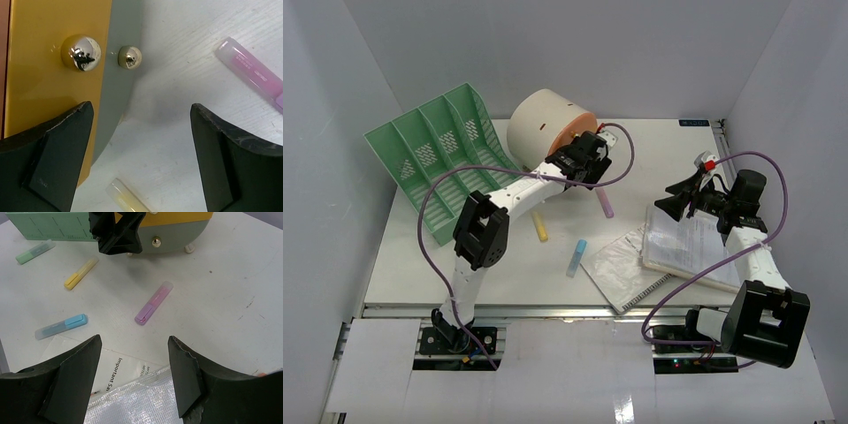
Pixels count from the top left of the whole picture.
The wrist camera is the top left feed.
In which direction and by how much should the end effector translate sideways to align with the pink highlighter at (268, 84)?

Right: 12.1 cm.

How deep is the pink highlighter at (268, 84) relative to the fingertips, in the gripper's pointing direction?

5.0 cm.

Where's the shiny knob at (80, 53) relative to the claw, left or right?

Left.

